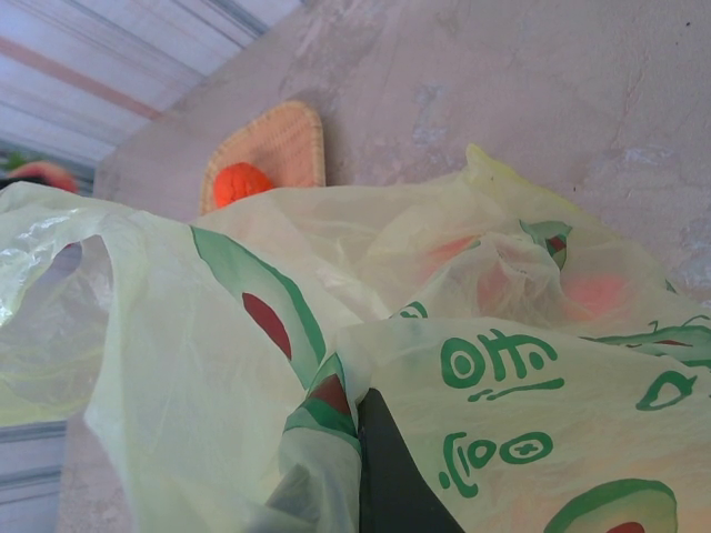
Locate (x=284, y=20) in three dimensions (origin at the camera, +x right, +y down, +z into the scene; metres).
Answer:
(-0.082, -0.293, 0.523)

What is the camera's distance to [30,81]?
0.621 m

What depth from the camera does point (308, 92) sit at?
471mm

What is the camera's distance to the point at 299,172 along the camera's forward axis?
0.434 m

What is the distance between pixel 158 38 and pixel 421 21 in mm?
357

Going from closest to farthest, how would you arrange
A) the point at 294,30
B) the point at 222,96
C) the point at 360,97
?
1. the point at 360,97
2. the point at 294,30
3. the point at 222,96

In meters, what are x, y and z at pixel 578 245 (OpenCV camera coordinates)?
(0.130, -0.010, 0.251)

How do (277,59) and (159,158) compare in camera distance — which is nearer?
(277,59)

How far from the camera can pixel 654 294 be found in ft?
0.732

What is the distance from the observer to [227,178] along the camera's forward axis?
17.05 inches

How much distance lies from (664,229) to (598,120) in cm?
8.2

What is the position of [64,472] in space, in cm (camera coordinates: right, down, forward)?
(-47.7, 34.6, 71.9)

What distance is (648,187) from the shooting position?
255mm

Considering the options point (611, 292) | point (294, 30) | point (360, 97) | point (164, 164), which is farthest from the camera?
point (164, 164)

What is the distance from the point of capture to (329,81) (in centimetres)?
45.2

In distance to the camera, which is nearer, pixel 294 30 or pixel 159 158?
pixel 294 30

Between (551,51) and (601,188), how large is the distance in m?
0.109

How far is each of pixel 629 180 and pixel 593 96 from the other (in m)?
0.064

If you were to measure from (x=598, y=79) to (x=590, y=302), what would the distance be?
153 mm

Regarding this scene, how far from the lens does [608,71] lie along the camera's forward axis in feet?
0.917

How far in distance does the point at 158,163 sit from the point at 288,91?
295 millimetres

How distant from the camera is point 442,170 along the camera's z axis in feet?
1.139

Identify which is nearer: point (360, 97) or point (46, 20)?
point (360, 97)
